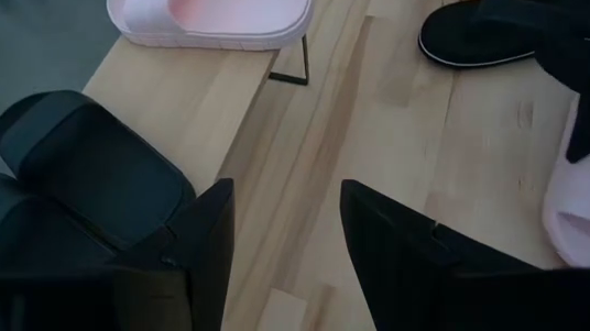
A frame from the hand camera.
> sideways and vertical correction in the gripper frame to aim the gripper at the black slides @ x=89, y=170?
left by 152 mm, down by 76 mm
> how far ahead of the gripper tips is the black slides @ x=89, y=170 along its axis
178 mm
